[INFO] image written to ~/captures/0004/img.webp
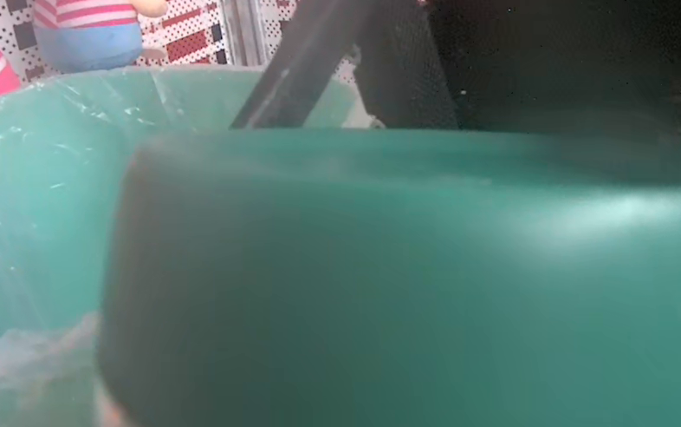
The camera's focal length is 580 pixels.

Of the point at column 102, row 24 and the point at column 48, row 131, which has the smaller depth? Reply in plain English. The point at column 48, row 131 is closer.
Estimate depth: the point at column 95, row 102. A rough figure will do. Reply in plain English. Around 14 inches.
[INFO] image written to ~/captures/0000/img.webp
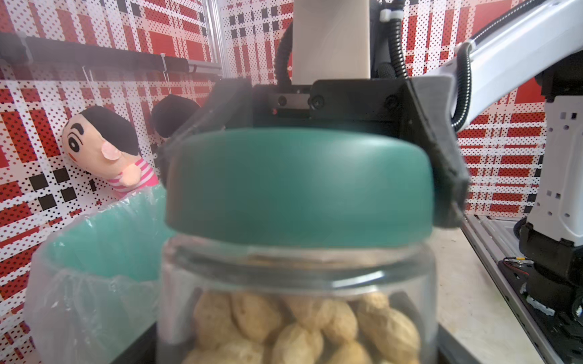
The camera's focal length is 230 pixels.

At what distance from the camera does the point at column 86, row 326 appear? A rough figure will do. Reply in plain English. Approximately 6 inches.
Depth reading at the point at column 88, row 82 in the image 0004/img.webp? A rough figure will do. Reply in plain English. Its depth is about 14 inches.
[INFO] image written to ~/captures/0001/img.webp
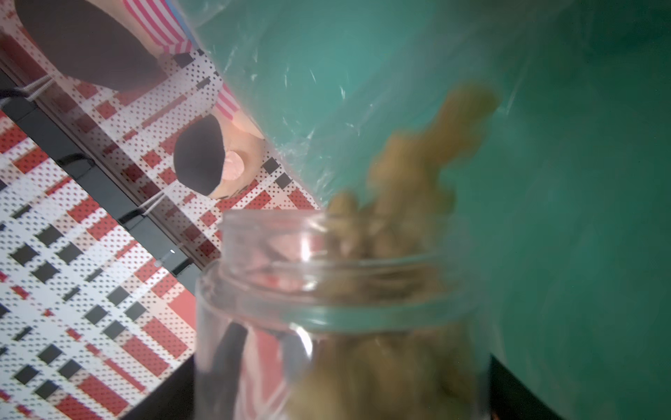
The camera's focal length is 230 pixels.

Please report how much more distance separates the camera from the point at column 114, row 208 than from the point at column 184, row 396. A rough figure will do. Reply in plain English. Around 9 inches deeper.
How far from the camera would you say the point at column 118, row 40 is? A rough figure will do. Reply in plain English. 10 inches.
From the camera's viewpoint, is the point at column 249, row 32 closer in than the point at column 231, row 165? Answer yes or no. Yes.
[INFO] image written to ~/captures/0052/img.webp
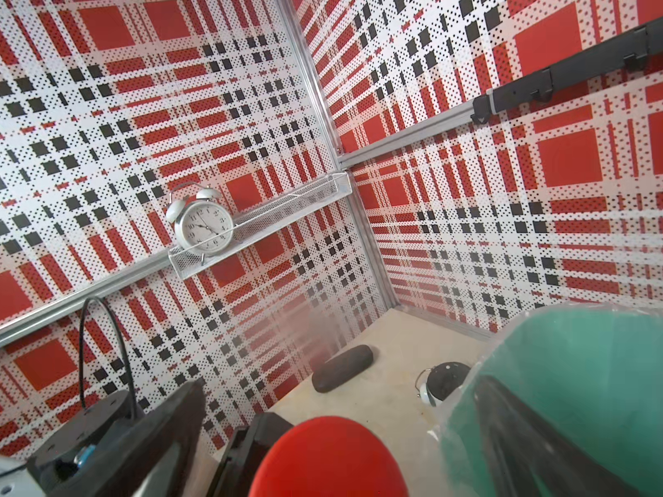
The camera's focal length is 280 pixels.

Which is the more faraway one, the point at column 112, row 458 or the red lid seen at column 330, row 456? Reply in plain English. I'd go with the red lid seen at column 330, row 456.
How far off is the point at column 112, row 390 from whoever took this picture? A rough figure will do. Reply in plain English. It's 24 inches away.
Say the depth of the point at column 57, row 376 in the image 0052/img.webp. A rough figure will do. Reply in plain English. Estimated at 22 inches.
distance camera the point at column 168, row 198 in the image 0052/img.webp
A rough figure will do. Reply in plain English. Roughly 25 inches from the viewpoint.
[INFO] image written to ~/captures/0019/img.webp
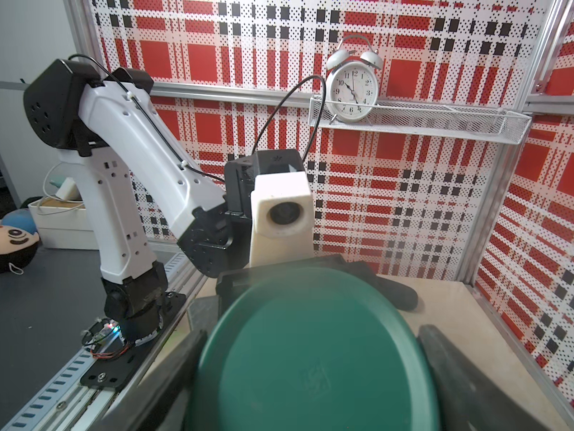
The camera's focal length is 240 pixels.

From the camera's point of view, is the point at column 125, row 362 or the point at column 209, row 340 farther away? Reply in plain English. the point at column 125, row 362
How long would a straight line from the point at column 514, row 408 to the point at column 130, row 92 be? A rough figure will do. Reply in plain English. Close to 16 inches.
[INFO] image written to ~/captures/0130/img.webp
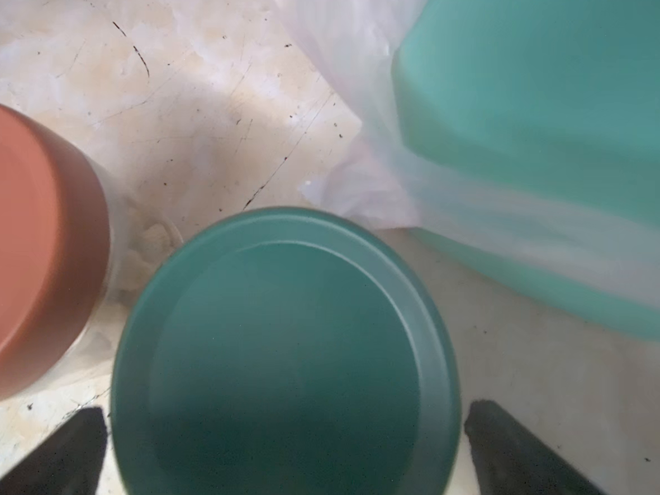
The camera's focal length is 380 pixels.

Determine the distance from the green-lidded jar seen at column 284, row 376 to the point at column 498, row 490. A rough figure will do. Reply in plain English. Roughly 2 inches in a straight line.
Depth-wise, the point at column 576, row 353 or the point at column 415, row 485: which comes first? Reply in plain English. That's the point at column 415, row 485.
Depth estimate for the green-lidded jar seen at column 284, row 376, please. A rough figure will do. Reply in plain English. Close to 3 inches.
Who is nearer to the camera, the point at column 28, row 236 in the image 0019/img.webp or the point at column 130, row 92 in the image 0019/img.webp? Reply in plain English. The point at column 130, row 92 in the image 0019/img.webp is closer.
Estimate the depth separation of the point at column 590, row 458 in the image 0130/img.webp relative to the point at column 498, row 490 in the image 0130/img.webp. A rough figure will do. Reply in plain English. Looks like 4 inches.
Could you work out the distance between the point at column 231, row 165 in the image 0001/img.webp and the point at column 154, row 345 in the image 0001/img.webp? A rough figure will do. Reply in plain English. It's about 12 inches.
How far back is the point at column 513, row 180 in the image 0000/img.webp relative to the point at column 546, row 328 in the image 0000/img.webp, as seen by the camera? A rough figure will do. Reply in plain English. by 10 inches
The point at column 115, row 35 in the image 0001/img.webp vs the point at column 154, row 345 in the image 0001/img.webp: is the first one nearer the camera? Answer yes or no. Yes.
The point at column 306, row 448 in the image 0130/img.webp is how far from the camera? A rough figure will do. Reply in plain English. Depth: 3 inches.
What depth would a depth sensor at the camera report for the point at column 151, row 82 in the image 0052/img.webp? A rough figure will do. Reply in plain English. Close to 24 inches.
